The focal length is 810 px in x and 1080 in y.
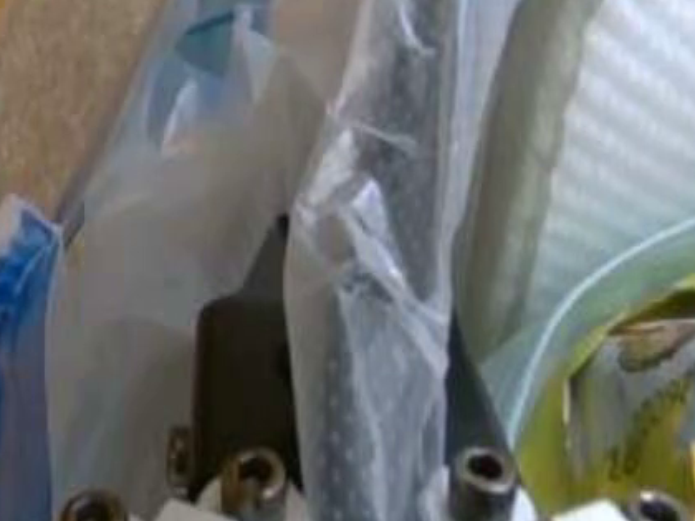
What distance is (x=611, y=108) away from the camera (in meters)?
0.14

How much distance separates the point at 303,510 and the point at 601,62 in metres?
0.07

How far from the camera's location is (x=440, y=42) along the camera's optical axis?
0.12 m

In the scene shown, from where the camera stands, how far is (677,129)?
0.483 ft

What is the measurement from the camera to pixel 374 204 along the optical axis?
0.379ft

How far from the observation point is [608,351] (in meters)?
0.16

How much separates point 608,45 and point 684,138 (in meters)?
0.02

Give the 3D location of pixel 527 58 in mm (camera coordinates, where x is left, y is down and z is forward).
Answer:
(-29, -25, 138)

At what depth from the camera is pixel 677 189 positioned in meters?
0.15

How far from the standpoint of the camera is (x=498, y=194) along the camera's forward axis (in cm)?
14.2

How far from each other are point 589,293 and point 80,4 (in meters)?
0.48

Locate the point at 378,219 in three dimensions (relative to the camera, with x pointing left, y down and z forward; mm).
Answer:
(-4, -4, 115)

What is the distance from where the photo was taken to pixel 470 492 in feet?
0.33

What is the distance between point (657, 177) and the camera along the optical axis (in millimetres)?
150

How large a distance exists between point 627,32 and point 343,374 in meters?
0.07

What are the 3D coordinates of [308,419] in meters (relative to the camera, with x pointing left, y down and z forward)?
(0.005, 0.016, 0.106)
